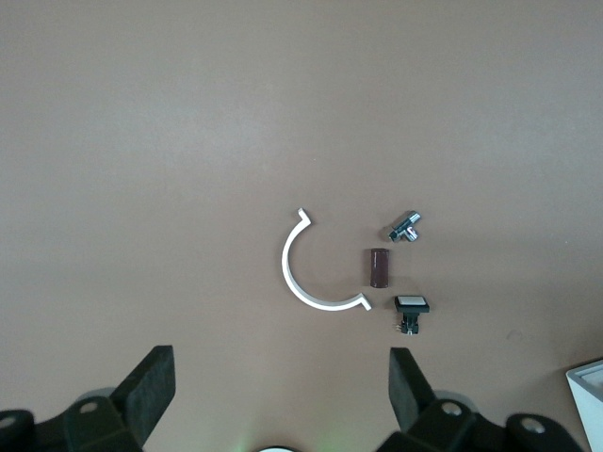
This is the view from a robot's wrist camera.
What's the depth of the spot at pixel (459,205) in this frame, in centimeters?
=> 58
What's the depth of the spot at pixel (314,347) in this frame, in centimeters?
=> 63
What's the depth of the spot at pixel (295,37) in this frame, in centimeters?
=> 56
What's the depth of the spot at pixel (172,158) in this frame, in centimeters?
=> 60
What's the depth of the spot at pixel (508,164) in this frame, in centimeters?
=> 57
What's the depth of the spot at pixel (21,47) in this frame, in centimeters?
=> 59
